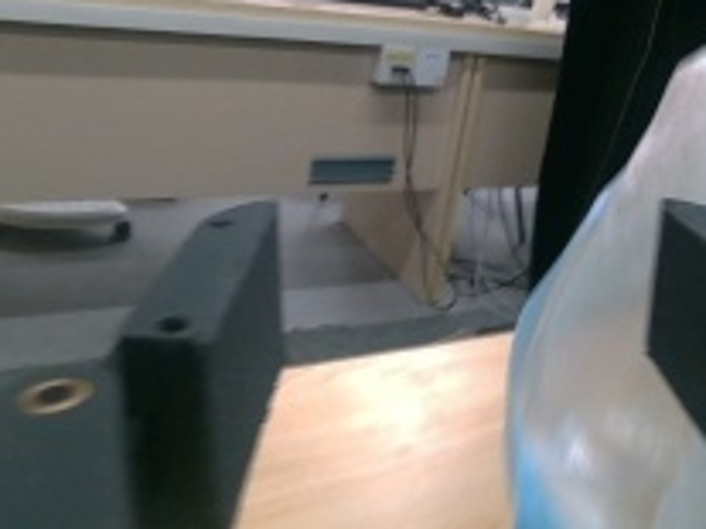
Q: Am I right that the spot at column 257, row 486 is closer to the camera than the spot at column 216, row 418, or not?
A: no
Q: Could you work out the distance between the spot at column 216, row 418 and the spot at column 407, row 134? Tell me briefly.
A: About 164 centimeters.
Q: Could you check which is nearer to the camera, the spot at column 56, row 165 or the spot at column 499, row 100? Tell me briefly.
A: Going with the spot at column 56, row 165.
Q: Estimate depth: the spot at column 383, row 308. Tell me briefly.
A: About 186 centimeters.
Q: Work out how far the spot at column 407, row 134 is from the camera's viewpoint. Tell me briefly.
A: Around 168 centimeters.
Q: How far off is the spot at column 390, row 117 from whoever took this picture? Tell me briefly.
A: Roughly 165 centimeters.
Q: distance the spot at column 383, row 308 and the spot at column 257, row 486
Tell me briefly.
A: Just about 141 centimeters.
